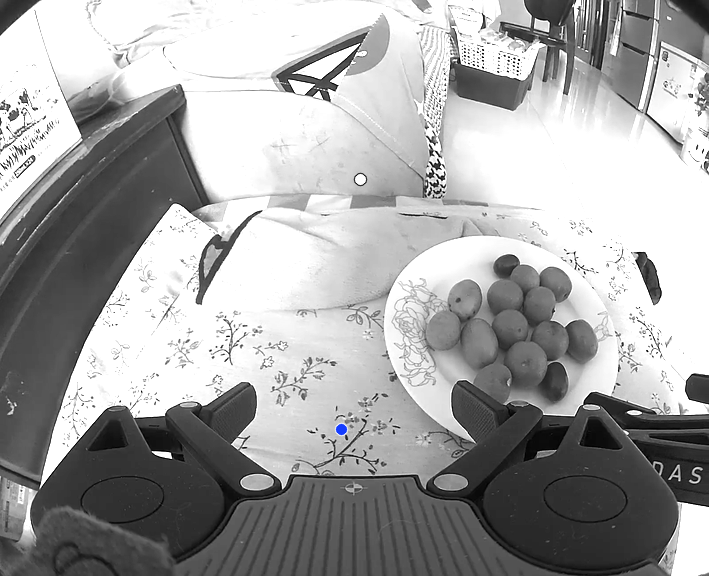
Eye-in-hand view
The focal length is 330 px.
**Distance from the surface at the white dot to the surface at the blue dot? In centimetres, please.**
Going straight from the surface at the blue dot to the surface at the white dot covers 29.5 cm.

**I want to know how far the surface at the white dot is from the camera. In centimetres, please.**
The camera is separated from the surface at the white dot by 38.8 cm.

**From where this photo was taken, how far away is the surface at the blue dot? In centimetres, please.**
The surface at the blue dot sits 22.2 cm from the camera.

